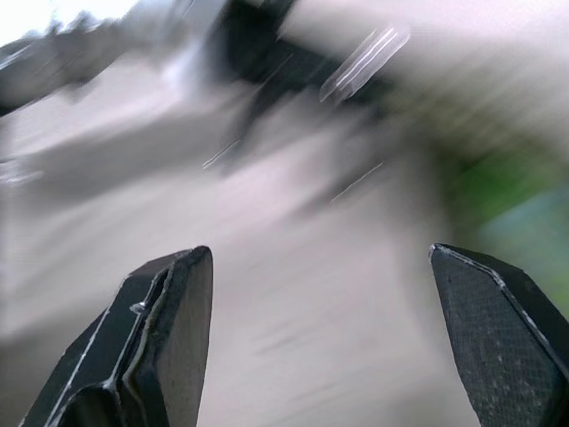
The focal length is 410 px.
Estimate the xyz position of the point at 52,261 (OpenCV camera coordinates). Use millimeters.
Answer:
(-170, 35, 290)

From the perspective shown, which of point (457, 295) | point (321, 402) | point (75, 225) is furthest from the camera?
point (75, 225)

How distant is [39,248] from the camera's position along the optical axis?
0.298m

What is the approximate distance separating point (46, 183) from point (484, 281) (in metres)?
0.346

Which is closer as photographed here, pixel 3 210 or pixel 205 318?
pixel 205 318

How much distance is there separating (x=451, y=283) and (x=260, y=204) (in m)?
0.186

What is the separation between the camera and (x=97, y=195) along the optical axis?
31.0cm

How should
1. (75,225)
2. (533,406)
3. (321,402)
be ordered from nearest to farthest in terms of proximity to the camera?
1. (533,406)
2. (321,402)
3. (75,225)

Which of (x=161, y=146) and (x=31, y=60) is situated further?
(x=161, y=146)

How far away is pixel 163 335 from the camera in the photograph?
62 mm

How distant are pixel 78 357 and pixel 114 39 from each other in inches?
8.28

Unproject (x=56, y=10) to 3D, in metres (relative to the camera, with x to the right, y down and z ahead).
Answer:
(-0.125, -0.111, 0.217)

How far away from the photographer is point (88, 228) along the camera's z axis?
0.297 meters

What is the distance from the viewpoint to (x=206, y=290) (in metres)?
0.092

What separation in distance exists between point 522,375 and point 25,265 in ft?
1.066

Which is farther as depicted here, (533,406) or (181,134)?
(181,134)

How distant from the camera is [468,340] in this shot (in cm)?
8.4

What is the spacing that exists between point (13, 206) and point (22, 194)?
0.47 inches

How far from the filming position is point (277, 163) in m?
0.275

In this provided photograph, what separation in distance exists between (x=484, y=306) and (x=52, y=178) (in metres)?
0.345

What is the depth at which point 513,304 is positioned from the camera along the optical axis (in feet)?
0.228

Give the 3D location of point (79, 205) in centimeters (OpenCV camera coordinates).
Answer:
(-16.0, -0.6, 30.9)

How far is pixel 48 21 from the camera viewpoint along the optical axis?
22.0cm
